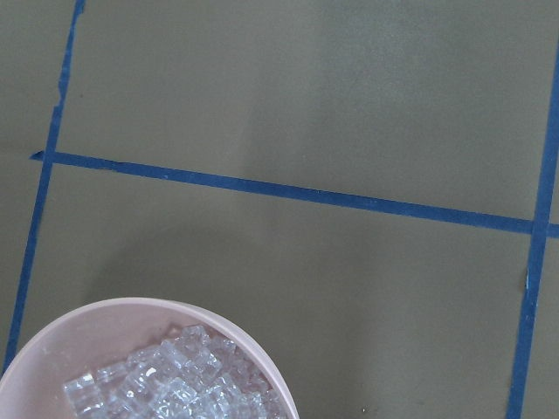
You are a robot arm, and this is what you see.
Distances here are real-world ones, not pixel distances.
straight-line distance the point at [151, 44] to the point at [297, 278]: 24 centimetres.
straight-line distance the point at [499, 68] to the point at [170, 320]: 31 centimetres.
straight-line distance the point at [51, 92] to the point at [355, 175]: 28 centimetres.
the point at [41, 243] depth from viewpoint: 36 centimetres.
